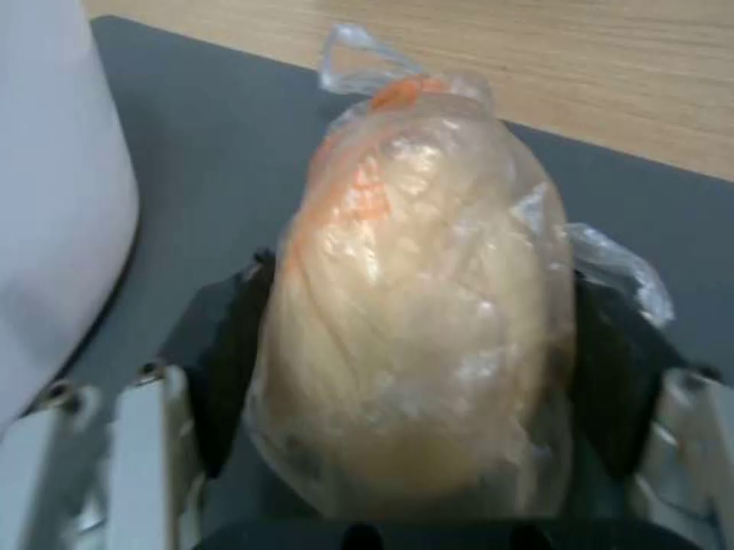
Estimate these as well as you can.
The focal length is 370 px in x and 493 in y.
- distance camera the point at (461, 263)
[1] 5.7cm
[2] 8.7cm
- 2
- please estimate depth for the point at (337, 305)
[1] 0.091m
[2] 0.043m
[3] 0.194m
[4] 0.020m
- 1
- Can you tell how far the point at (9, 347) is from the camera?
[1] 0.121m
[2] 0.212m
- 1
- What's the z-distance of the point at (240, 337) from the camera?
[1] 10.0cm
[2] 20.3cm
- 1
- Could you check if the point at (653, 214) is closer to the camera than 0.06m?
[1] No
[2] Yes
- 1
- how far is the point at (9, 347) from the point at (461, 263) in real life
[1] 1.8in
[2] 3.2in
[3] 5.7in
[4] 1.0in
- 3
